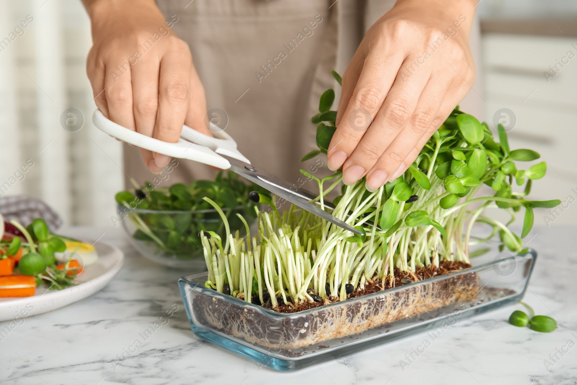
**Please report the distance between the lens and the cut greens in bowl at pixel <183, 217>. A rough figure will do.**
62 centimetres

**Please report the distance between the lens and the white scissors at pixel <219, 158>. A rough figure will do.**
50 centimetres

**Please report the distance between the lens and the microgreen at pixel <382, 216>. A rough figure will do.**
49 centimetres

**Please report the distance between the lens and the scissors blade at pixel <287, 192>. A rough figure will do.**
50 centimetres

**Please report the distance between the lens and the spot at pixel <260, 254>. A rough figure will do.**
51 centimetres

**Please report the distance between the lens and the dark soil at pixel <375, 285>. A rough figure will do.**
52 centimetres

